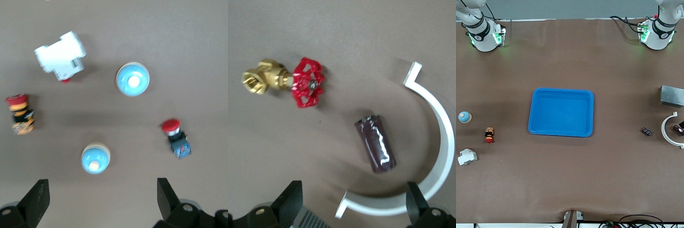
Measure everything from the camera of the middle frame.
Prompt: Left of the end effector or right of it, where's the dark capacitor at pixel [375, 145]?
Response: Right.

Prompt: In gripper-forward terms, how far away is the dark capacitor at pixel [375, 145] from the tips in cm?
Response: Roughly 5.1 cm.

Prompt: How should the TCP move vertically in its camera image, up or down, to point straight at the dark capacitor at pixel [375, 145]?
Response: Up.

